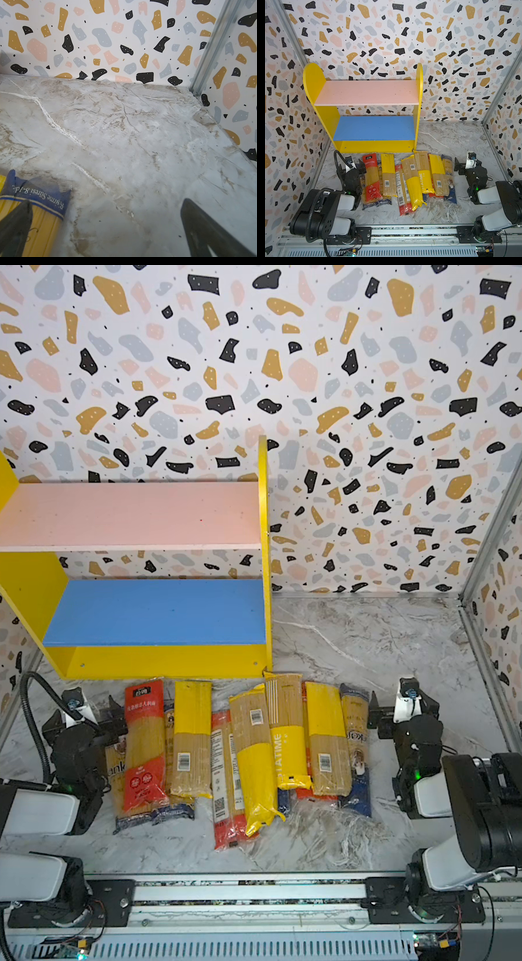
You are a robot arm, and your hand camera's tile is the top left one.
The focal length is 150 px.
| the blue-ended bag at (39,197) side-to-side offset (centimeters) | left 7 |
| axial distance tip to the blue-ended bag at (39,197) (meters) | 0.04 |
